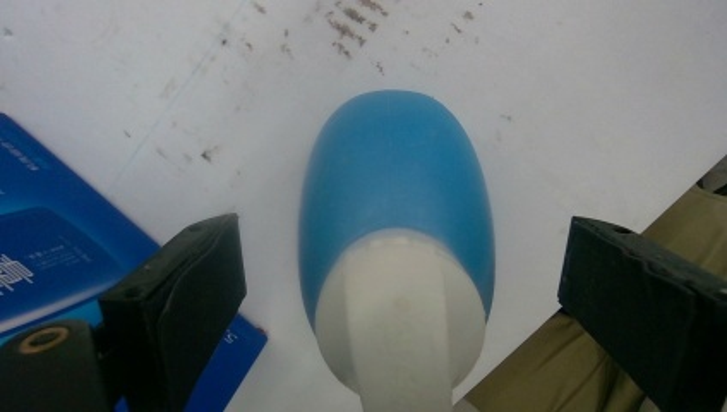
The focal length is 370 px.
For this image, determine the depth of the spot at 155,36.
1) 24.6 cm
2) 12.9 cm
1) 24.6 cm

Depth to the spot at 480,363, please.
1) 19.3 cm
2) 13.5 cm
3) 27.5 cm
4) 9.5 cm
3) 27.5 cm

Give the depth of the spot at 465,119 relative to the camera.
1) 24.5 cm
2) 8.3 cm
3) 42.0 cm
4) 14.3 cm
1) 24.5 cm

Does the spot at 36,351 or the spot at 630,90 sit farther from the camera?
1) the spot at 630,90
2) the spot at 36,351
1) the spot at 630,90

